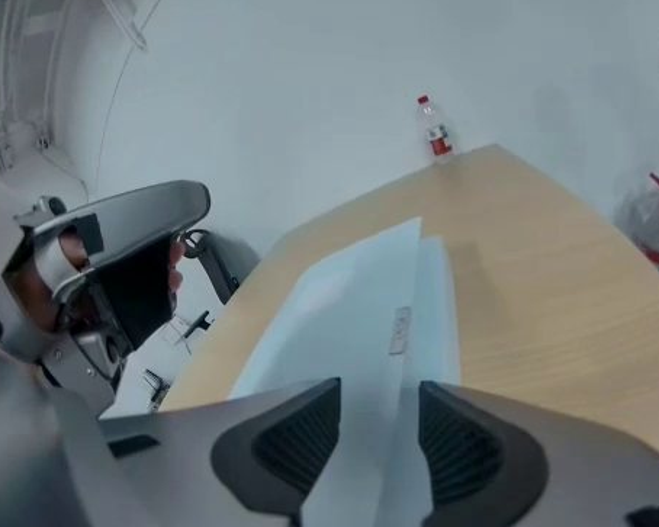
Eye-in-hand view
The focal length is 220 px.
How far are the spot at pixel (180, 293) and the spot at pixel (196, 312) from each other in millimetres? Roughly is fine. They're about 193 millimeters apart.
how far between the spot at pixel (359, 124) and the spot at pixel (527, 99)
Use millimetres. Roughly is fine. Around 585 millimeters.
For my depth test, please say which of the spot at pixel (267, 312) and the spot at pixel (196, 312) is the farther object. That would be the spot at pixel (196, 312).
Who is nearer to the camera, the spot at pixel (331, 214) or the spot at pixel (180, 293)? The spot at pixel (331, 214) is nearer.
